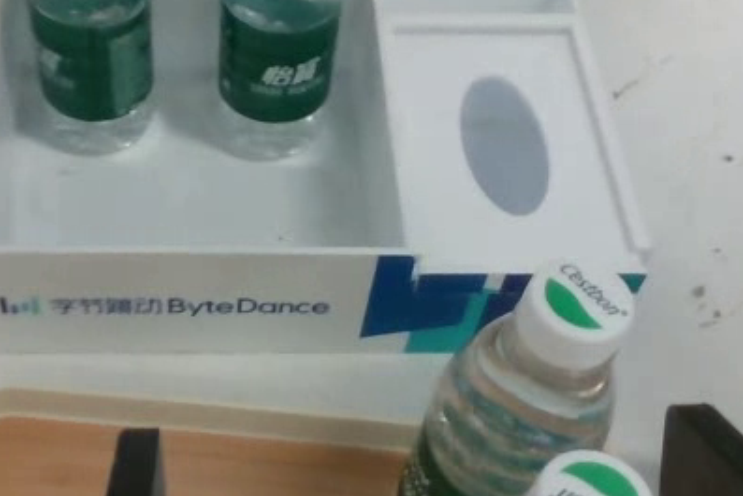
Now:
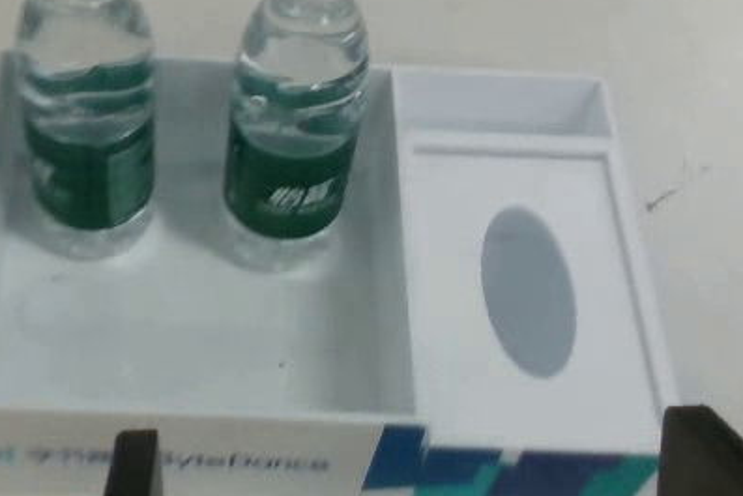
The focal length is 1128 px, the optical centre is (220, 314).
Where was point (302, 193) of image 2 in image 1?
[291, 72]
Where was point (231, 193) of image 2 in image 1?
[225, 82]
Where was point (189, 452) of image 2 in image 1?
[200, 299]
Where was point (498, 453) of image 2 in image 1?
[483, 279]
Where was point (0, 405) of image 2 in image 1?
[27, 250]
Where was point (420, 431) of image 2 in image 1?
[410, 261]
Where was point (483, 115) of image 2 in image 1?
[456, 6]
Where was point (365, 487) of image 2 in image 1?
[364, 333]
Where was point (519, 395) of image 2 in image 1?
[500, 230]
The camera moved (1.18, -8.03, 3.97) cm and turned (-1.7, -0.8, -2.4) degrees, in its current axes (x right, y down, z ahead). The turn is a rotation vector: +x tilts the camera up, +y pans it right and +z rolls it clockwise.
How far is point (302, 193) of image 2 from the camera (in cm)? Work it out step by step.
Match in image 1: (291, 72)
Lens distortion: small
Without the rotation = (291, 72) rotated by (1.7, 0.8, 2.4) degrees = (318, 40)
Parallax in y = 40 - 193 = -153 px
Pixels from centre = 40 - 314 = -274 px
Depth = (focal length * move down - pixels from centre * move ahead) / parallax = (1128 * (-8.03) - (-274) * 3.97) / (-153) = (-9057.84 - (-1087.78)) / (-153) = -7970.06 / (-153) = 52.1 cm
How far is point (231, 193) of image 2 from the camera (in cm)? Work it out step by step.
Match in image 1: (225, 82)
Lens distortion: small
Without the rotation = (225, 82) rotated by (1.7, 0.8, 2.4) degrees = (251, 48)
Parallax in y = 48 - 193 = -145 px
Pixels from centre = 48 - 314 = -266 px
Depth = (focal length * move down - pixels from centre * move ahead) / parallax = (1128 * (-8.03) - (-266) * 3.97) / (-145) = (-9057.84 - (-1056.02)) / (-145) = -8001.82 / (-145) = 55.2 cm
